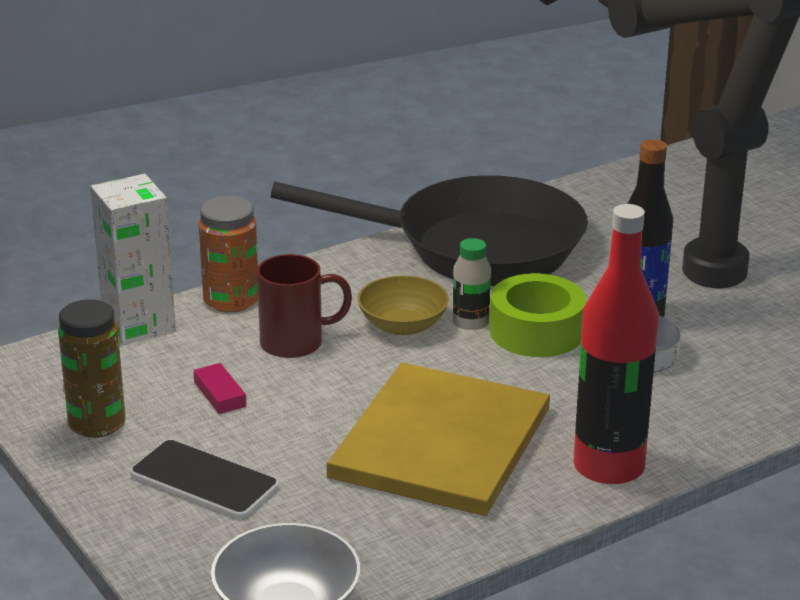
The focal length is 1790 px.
| depth of the phone near column 205, row 478 | 1.9 m |
| extra depth of the surface at column 290, row 248 over the bottle near column 471, row 286 | 1.9 m |
| range to the block near column 219, row 388 | 2.0 m |
| the surface at column 90, row 531 camera range | 1.8 m |
| 3D distance between the block near column 219, row 388 and the bottle near column 471, row 286 | 0.3 m |
| camera range to the surface at column 754, row 92 | 2.1 m |
| nearer of the surface at column 86, row 536 and the surface at column 389, row 328 | The surface at column 86, row 536 |
| the surface at column 90, row 531 → the surface at column 290, row 248 length | 2.3 m |
